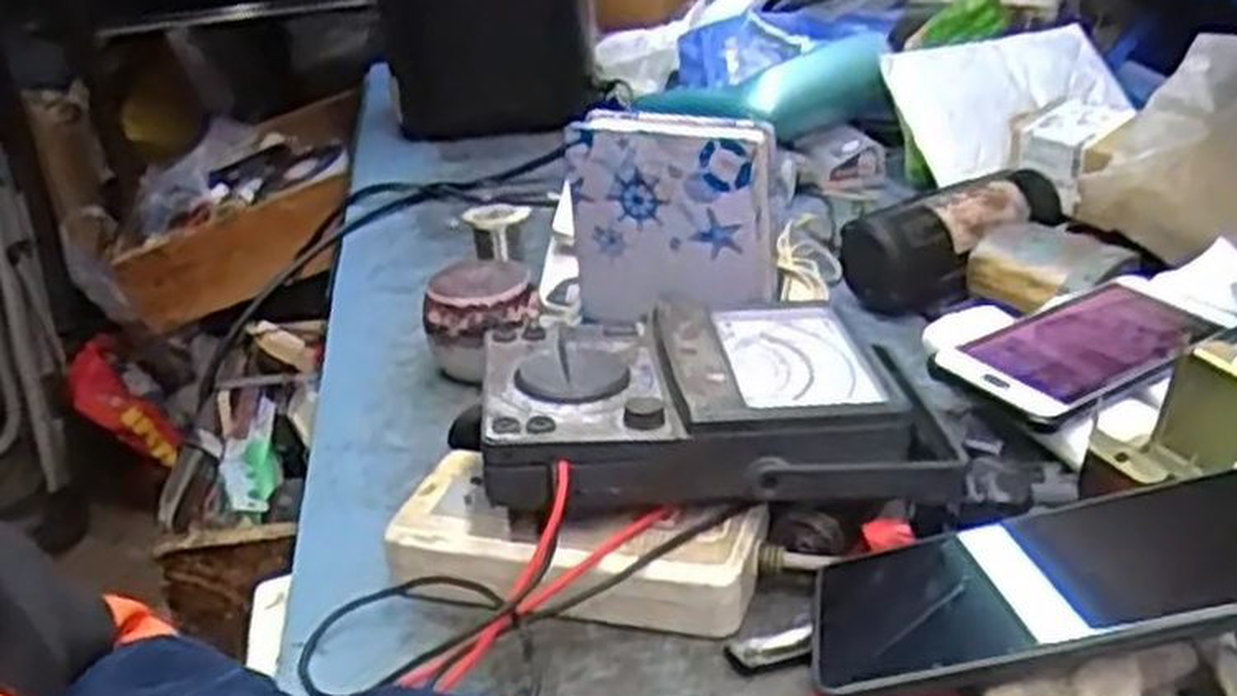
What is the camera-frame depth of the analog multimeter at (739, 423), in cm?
51.0
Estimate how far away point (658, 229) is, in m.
0.569
